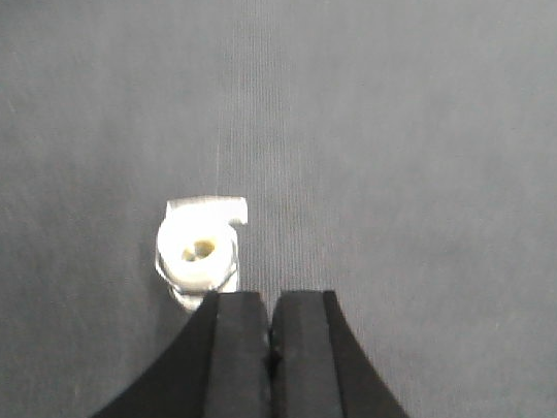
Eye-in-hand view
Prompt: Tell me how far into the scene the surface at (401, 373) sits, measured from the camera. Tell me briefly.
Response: Around 11.9 in.

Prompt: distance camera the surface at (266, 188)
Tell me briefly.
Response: It's roughly 13.6 in from the lens.

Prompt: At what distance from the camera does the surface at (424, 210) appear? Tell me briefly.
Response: Approximately 13.6 in.

